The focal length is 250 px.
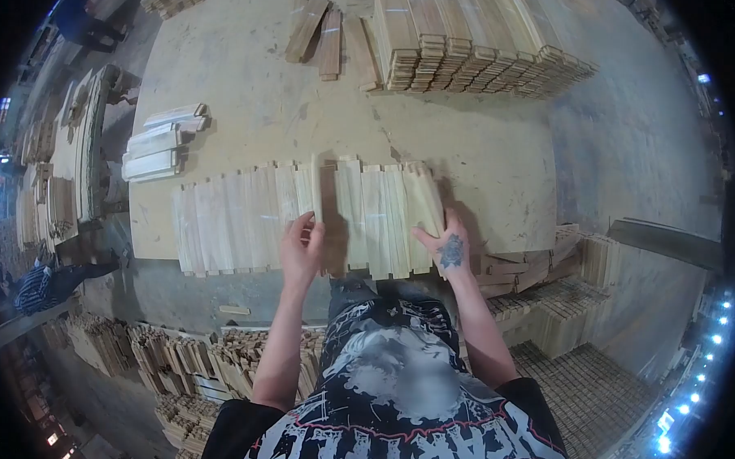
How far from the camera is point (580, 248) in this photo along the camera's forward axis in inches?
43.33

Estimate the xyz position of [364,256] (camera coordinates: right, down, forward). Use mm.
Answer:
(-6, 58, 529)

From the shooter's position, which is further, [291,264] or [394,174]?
[394,174]

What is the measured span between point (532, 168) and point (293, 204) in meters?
0.581

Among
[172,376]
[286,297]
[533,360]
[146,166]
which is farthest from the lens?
[172,376]

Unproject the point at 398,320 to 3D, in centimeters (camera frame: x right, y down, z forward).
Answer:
(6.4, 18.7, 48.7)

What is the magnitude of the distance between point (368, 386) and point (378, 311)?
273mm

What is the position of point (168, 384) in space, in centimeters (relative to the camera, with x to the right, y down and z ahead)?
(-159.4, 125.1, 122.7)

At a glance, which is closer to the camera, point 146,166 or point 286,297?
point 286,297

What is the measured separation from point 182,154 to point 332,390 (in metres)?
0.637

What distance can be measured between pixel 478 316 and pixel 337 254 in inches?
12.07

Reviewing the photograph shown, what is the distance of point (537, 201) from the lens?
20.66 inches

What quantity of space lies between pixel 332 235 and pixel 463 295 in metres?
0.290

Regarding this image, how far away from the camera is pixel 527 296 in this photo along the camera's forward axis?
1213mm

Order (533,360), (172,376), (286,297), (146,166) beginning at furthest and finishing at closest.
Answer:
1. (172,376)
2. (533,360)
3. (146,166)
4. (286,297)

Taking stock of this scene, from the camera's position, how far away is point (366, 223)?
20.42 inches

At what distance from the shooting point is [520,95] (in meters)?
0.479

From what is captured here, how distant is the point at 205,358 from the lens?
130.0cm

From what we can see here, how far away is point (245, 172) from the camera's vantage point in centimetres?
50.9

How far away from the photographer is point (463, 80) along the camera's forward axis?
430 mm

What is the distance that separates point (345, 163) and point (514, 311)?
1.157m

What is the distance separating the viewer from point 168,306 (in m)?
1.390

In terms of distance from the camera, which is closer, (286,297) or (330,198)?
(286,297)
